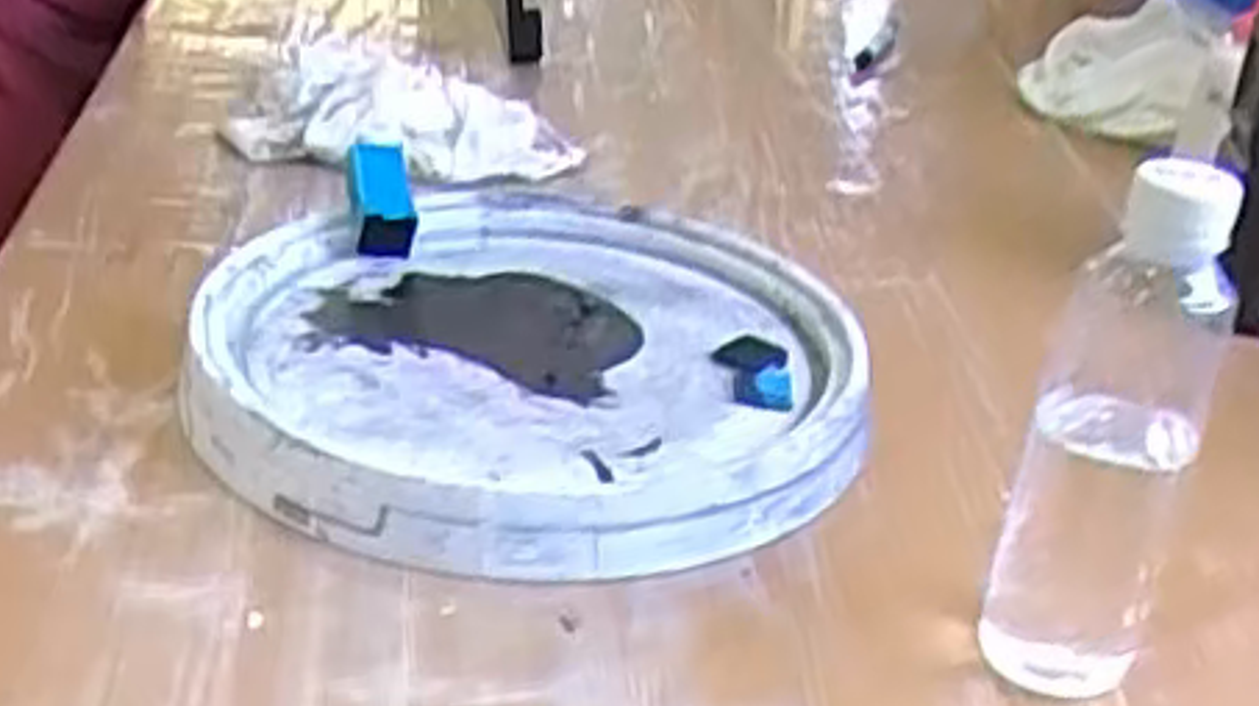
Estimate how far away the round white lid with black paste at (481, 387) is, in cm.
71.5
